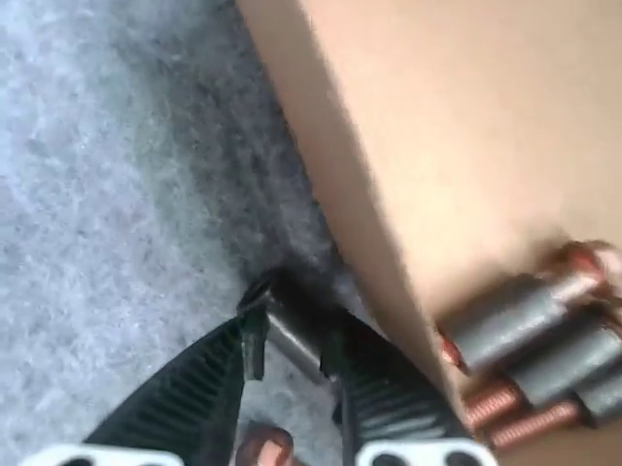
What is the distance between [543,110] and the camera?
0.463ft

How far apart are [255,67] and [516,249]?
0.102m

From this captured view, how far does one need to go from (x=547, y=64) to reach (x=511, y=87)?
14 mm

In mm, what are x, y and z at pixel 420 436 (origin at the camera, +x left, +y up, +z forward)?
(-21, -38, 80)

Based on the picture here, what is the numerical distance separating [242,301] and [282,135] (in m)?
0.054

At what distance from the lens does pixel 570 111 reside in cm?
14.3

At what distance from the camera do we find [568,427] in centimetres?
14.0

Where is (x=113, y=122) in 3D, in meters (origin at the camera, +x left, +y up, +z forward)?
(0.055, 0.029, 0.128)

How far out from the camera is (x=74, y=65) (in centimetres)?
12.4

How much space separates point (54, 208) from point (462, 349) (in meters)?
0.125

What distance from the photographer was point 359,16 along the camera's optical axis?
0.127 metres

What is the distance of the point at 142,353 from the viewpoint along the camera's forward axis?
140 mm

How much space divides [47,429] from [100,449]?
0.277 ft

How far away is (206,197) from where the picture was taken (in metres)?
0.137

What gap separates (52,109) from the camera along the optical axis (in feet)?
0.408

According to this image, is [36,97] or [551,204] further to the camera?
[551,204]

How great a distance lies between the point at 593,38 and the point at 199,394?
0.157m

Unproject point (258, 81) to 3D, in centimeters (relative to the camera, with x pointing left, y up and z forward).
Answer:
(1.4, 4.4, 13.4)

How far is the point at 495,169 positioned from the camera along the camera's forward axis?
0.462ft

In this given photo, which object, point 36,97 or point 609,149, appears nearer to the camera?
point 36,97
